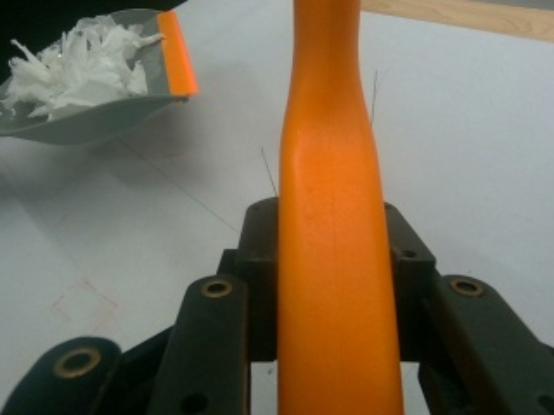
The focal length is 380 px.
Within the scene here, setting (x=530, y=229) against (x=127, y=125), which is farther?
(x=127, y=125)

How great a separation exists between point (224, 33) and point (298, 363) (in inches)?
18.63

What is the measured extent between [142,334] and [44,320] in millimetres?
73

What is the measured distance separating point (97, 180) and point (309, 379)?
310mm

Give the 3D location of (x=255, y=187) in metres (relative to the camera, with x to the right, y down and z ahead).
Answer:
(-0.016, -0.015, 0.279)

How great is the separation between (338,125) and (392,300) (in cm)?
4.0

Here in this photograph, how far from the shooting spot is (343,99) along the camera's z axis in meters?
0.088

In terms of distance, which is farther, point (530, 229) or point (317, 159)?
point (530, 229)

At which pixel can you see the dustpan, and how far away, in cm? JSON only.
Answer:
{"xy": [90, 123], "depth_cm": 24.9}

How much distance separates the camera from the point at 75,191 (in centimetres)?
32.3

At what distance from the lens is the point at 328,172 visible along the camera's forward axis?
0.082 meters

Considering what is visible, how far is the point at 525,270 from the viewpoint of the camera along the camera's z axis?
0.193 metres

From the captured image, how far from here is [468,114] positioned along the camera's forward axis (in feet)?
0.916

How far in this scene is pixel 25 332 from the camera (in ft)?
0.780

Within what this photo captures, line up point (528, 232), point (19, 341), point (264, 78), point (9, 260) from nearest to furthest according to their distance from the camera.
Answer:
point (528, 232)
point (19, 341)
point (9, 260)
point (264, 78)

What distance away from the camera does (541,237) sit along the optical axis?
0.203 meters

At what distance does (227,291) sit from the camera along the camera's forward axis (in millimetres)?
72

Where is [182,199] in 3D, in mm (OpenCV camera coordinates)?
(-71, -6, 288)
